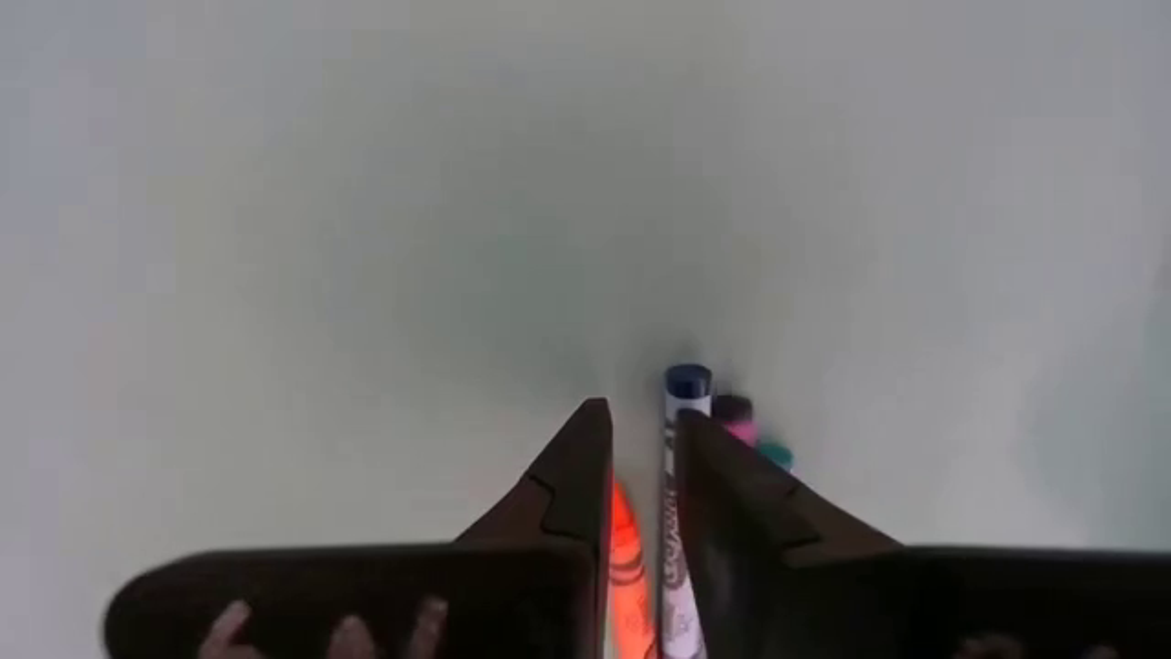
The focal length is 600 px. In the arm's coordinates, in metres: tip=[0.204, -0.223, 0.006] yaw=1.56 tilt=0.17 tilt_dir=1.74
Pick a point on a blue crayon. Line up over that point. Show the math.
Blue crayon: at (687, 387)
Going straight down, the gripper lands at: (630, 396)
Gap right in the image ≈ 0.009 m
Gap up in the image ≈ 0.005 m
Image right, in the arm's axes = (cos(yaw), sin(yaw)) = (cos(1.56), sin(1.56)) = (0.011, 1.000)
Image up, in the arm's axes = (-sin(yaw), cos(yaw)) = (-1.000, 0.011)
Move = gap right · image right + gap up · image up = 0.009 · (0.011, 1.000) + 0.005 · (-1.000, 0.011) = (-0.005, 0.009) m
Target = tip + move = (0.204, -0.223) + (-0.005, 0.009) = (0.199, -0.214) m
Distance to move = √((-0.005)² + 0.009²) = 0.010 m
Lined up before the move (within 0.02 m)? 0.010 < 0.02, so yes
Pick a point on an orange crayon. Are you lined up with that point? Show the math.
Orange crayon: at (624, 561)
Going straight down, the gripper lands at: (630, 396)
Gap right in the image ≈ -0.002 m
Gap up in the image ≈ -0.037 m
Image right, in the arm's axes = (cos(yaw), sin(yaw)) = (cos(1.56), sin(1.56)) = (0.011, 1.000)
Image up, in the arm's axes = (-sin(yaw), cos(yaw)) = (-1.000, 0.011)
Move = gap right · image right + gap up · image up = -0.002 · (0.011, 1.000) + (-0.037) · (-1.000, 0.011) = (0.037, -0.002) m
Target = tip + move = (0.204, -0.223) + (0.037, -0.002) = (0.241, -0.225) m
Distance to move = √(0.037² + (-0.002)²) = 0.037 m
Lined up (within 0.02 m)? 0.037 ≥ 0.02, so no
